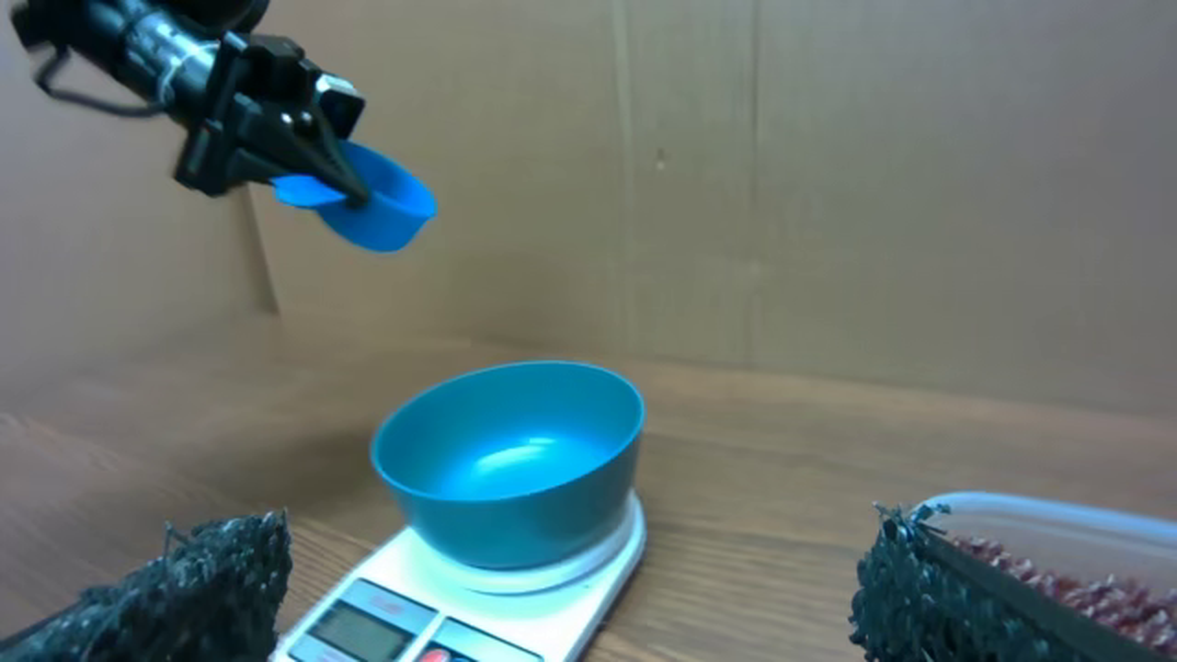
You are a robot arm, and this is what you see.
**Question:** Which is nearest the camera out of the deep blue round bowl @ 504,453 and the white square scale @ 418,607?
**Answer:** It's the white square scale.

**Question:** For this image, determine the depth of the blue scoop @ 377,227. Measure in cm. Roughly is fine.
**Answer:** Approximately 40 centimeters.

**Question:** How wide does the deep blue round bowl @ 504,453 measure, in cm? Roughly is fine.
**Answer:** Around 14 centimeters, I'd say.

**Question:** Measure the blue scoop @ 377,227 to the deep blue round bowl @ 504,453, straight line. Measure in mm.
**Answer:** Around 185 millimeters.

